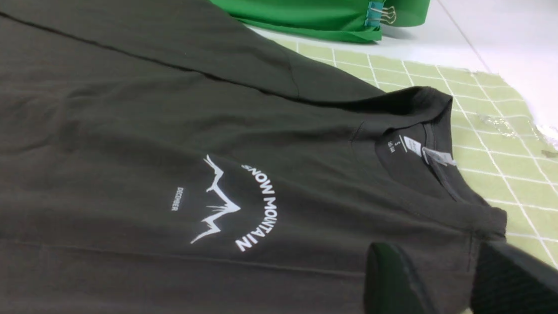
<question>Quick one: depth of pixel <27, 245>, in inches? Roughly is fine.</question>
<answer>11 in</answer>
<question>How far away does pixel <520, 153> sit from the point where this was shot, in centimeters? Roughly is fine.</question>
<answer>47 cm</answer>
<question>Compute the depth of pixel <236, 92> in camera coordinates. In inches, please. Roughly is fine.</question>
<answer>19 in</answer>
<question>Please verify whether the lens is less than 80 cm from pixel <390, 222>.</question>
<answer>yep</answer>
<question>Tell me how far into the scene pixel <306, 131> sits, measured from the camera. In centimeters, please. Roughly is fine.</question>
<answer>42 cm</answer>
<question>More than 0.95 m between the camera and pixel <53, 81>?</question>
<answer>nope</answer>
